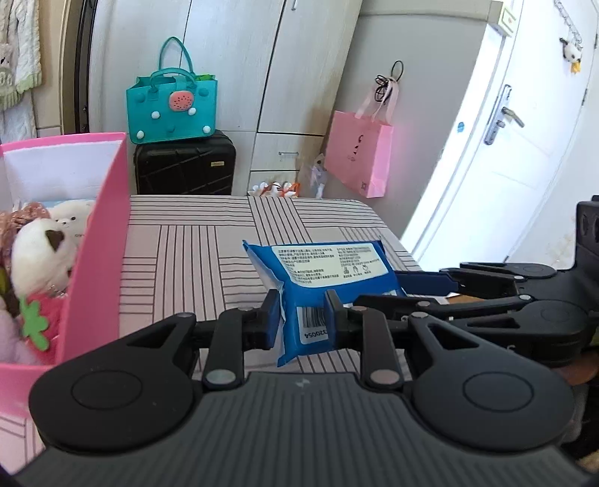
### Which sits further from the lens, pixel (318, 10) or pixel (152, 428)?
pixel (318, 10)

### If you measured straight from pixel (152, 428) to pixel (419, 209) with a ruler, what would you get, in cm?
89.7 centimetres

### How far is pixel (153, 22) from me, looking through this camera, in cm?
65.3 centimetres

